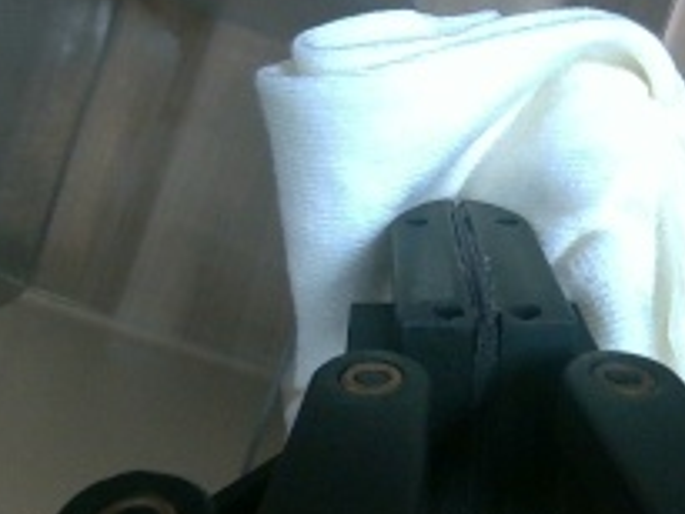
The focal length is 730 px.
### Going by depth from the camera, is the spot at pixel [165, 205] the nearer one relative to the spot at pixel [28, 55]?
no

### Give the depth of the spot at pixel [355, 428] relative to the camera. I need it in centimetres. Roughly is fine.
The camera depth at the spot at pixel [355, 428] is 6 cm.

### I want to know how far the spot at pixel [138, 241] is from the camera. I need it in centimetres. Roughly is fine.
The camera sees the spot at pixel [138, 241] at a depth of 16 cm.

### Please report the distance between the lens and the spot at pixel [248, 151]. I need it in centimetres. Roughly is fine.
The camera sees the spot at pixel [248, 151] at a depth of 15 cm.

